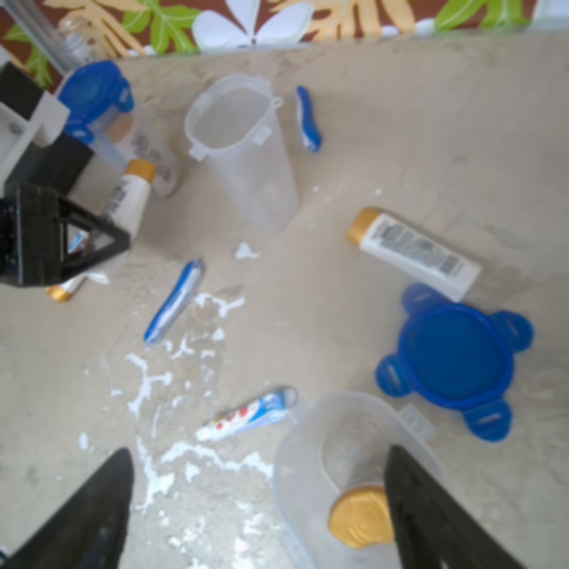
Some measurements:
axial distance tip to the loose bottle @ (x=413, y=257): 21.2 centimeters.
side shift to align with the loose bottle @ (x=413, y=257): Right: 14.3 centimeters.
